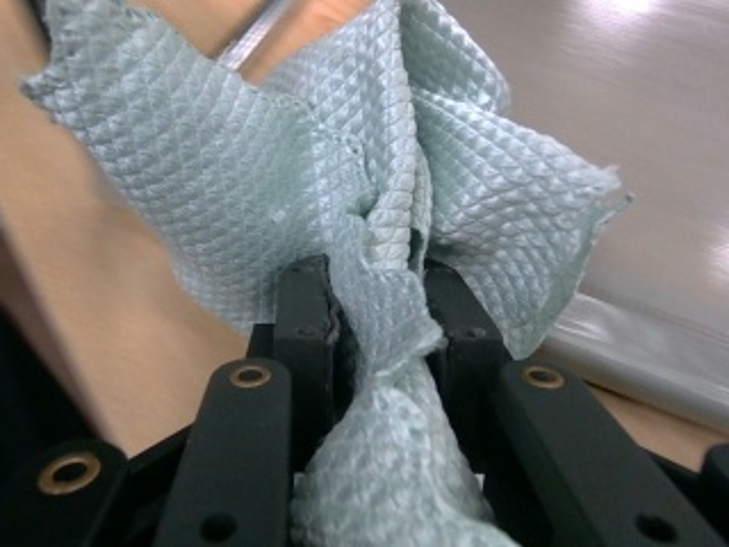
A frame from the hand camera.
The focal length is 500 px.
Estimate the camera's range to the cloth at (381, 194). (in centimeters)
8.6 cm

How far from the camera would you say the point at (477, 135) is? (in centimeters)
8.7 cm

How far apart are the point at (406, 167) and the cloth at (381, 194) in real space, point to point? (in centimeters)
0.6 cm

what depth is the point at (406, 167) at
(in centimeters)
8.4 cm

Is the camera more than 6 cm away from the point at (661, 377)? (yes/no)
yes

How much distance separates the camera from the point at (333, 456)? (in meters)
0.062 m

